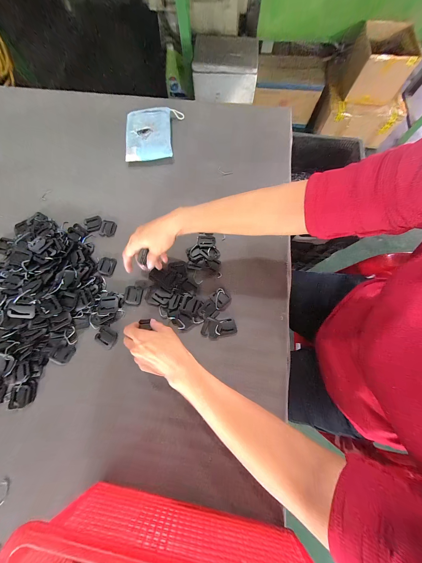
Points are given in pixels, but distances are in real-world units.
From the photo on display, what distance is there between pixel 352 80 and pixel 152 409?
227.5cm

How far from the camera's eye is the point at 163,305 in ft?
1.238

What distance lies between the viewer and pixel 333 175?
245 millimetres

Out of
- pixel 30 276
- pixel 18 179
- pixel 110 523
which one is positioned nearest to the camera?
pixel 110 523

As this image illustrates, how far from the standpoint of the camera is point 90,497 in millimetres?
267

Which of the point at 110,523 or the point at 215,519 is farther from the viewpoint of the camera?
the point at 215,519

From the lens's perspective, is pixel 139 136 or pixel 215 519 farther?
pixel 139 136

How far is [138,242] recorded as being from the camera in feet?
1.056

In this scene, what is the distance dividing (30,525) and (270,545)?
0.287m

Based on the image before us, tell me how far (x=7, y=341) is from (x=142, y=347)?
28.6 centimetres

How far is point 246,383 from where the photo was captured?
1.113 feet

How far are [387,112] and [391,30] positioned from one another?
0.582 meters

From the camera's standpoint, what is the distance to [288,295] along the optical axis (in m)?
0.378

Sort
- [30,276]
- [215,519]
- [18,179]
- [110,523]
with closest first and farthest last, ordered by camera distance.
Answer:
1. [110,523]
2. [215,519]
3. [30,276]
4. [18,179]

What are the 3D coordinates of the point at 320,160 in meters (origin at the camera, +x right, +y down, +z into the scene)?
(0.374, -0.414, 0.638)

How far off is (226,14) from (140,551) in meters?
2.224

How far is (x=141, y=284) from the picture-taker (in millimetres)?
394

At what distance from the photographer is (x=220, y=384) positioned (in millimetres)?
264

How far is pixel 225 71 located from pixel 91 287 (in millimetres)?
1487

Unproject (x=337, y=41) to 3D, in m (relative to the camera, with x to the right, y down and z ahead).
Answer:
(0.936, -1.779, 1.384)

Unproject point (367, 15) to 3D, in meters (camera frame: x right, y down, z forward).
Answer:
(1.137, -1.932, 1.359)

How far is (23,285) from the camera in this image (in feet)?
1.175

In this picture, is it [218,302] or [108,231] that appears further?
[108,231]
